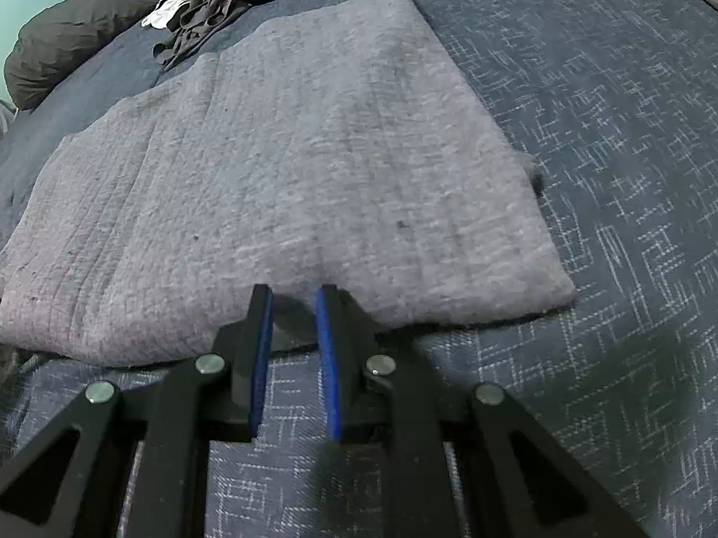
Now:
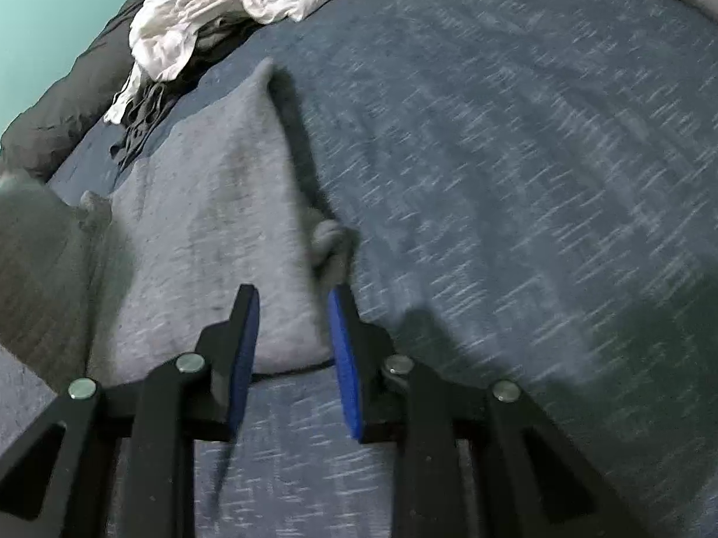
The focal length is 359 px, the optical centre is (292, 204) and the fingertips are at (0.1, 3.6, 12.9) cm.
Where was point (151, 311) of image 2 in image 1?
[274, 217]
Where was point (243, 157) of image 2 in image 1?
[404, 58]
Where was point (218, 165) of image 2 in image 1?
[374, 58]
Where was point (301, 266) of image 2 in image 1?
[529, 187]
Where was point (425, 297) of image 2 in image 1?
[632, 253]
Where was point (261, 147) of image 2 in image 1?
[424, 54]
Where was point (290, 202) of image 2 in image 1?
[488, 117]
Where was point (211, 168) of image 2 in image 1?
[356, 62]
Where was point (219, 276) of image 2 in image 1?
[394, 184]
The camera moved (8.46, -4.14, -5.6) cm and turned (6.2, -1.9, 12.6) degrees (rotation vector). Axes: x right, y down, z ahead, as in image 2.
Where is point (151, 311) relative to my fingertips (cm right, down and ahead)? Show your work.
Match in image 1: (274, 217)
Lens distortion: too large to triangulate
Depth ≈ 20.6 cm
Right of the camera ≈ -8.9 cm
Down from the camera ≈ 6.7 cm
From the fingertips = (right, down, depth) − fingertips = (-8.9, 6.7, 20.6) − (0.1, 3.6, 12.9) = (-9.0, 3.1, 7.7) cm
Between the fingers? no
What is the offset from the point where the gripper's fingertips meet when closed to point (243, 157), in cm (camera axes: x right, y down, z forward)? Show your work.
Match in image 1: (404, 58)
Lens distortion: large, but it has little effect on this depth
Corrected for the turn = (404, 58) rotated by (-6.2, 1.9, -12.6) degrees = (383, 79)
Parallax in x = 383 − 243 = 140 px
Pixels from centre = 383 − 292 = 91 px
Depth = (focal length × move right − pixels from centre × move ahead) / parallax = (359 × 8.46 − 91 × (-5.6)) / 140 = (3037.14 − (-509.6)) / 140 = 3546.74 / 140 = 25.3 cm
Right of the camera = (x − centre x) × depth / focal length = (243 − 292) × 25.3 / 359 = -3.5 cm
Down from the camera = (y − centre y) × depth / focal length = (157 − 204) × 25.3 / 359 = -3.3 cm
From the fingertips = (right, down, depth) − fingertips = (-3.5, -3.3, 25.3) − (0.1, 3.6, 12.9) = (-3.6, -6.9, 12.4) cm
Between the fingers? no
